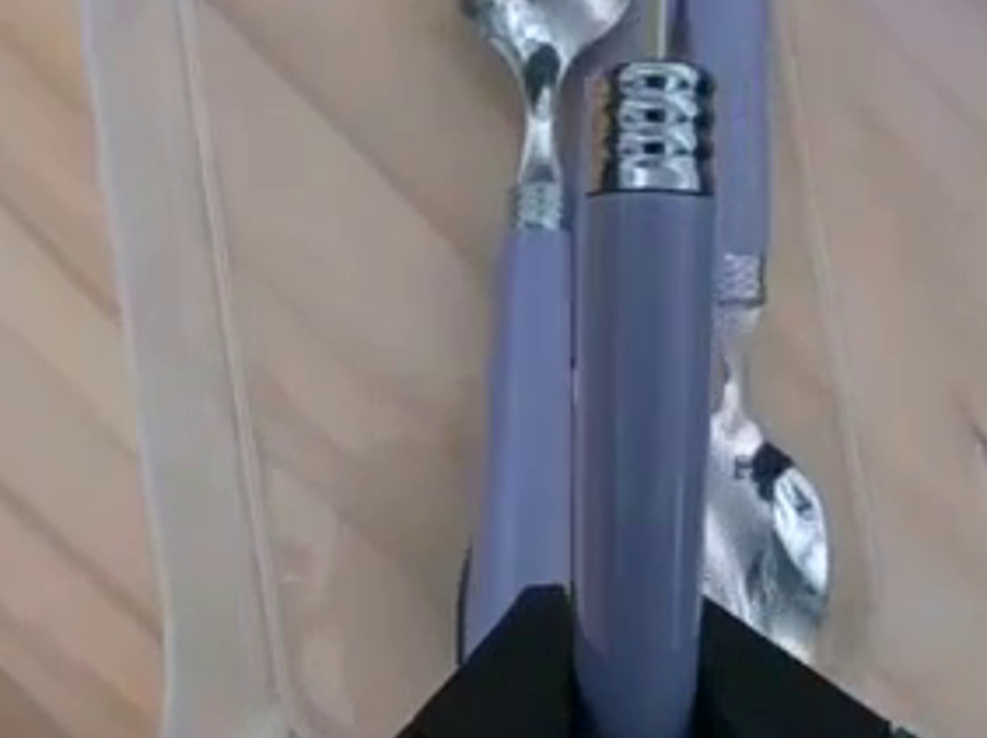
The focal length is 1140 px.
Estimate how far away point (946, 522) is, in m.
0.236
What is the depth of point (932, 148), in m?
0.241
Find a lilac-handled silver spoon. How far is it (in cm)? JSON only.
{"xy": [635, 393], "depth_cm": 8.8}
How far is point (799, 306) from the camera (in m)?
0.236
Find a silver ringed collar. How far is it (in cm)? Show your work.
Location: (642, 131)
Edge pixels: (656, 61), (656, 190)
Apparent size = 190 - 61 = 129 px
Real size ≈ 1.1 cm
Depth = focal length · real size / apparent size = 1140 · 1.1 / 129 = 9.7 cm
